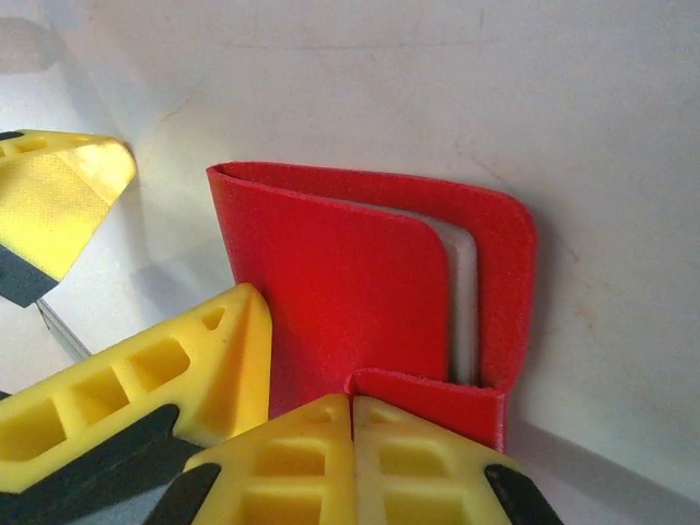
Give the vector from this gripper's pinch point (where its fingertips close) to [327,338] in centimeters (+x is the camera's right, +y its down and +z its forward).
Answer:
(-0.6, -1.6, 0.5)

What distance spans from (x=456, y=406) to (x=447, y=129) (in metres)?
0.048

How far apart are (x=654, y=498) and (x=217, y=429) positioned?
0.259 feet

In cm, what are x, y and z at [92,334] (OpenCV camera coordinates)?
(-23.5, 6.6, 39.2)

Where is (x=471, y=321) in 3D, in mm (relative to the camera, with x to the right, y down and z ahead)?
(21, 10, 74)

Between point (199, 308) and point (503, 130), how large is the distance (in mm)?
74

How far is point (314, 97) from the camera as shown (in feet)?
0.291

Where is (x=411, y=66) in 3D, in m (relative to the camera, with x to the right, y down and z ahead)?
(0.011, -0.033, 0.071)

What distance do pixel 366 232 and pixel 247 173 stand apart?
0.046 meters

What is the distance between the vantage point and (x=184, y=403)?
81mm

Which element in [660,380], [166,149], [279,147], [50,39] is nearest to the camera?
[660,380]

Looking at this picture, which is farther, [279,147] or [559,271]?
[279,147]

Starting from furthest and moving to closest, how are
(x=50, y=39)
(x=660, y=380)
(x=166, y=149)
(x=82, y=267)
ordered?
(x=82, y=267)
(x=50, y=39)
(x=166, y=149)
(x=660, y=380)

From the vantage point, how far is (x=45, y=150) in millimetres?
150

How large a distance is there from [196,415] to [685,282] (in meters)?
0.081

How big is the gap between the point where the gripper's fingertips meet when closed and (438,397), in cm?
2.4

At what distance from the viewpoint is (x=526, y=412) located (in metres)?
0.083

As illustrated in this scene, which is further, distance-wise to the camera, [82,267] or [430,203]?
[82,267]

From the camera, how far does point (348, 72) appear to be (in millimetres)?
80

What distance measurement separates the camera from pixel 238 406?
94 mm

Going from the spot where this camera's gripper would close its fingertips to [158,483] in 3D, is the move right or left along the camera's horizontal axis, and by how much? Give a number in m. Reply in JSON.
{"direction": "left", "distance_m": 0.037}

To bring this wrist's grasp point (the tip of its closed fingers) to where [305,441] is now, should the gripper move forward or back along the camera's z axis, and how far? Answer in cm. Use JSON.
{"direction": "back", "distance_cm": 2.2}

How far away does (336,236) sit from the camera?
0.084m

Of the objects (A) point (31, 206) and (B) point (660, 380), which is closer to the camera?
(B) point (660, 380)

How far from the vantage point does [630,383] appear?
66mm

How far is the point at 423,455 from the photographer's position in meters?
0.073

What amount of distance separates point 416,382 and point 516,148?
4.4 centimetres
